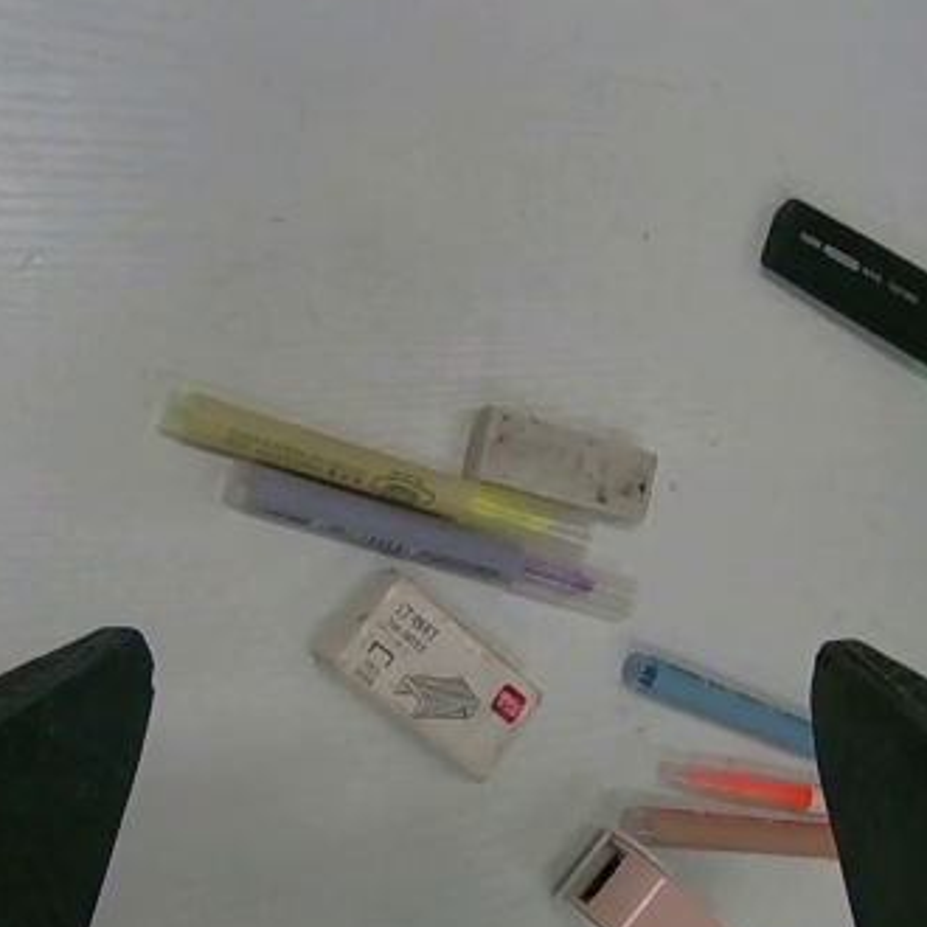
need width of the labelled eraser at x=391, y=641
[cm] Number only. 2.9
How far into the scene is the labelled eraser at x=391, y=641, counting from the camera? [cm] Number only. 27.8
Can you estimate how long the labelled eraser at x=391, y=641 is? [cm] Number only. 5.7
